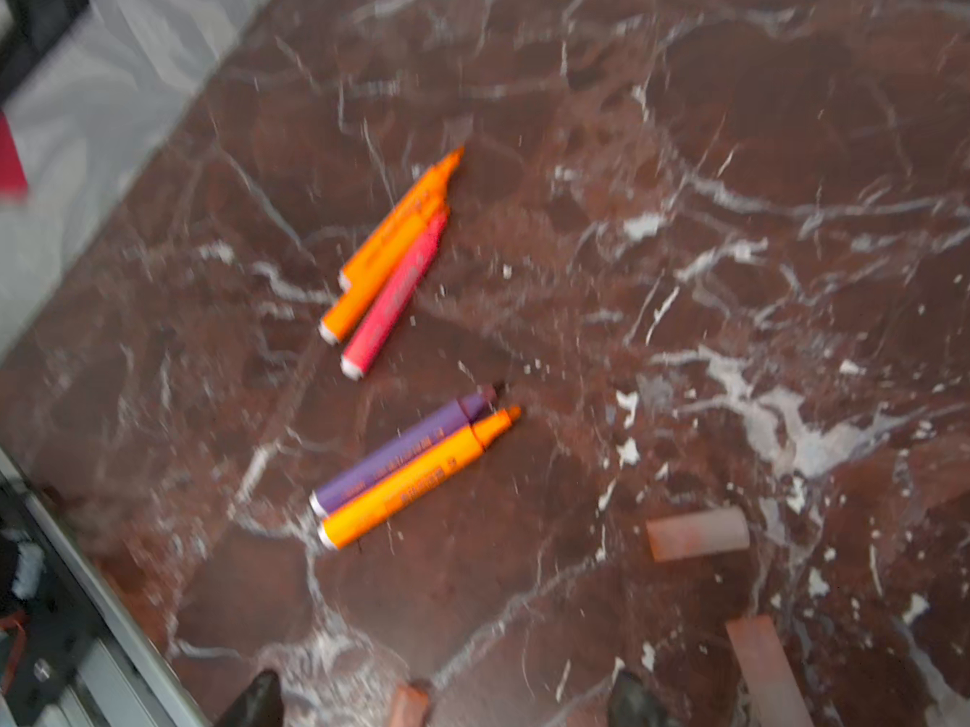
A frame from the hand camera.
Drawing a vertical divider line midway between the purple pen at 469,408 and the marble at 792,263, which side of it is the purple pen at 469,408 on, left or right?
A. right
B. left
B
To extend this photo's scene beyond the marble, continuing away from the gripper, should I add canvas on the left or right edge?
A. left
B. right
B
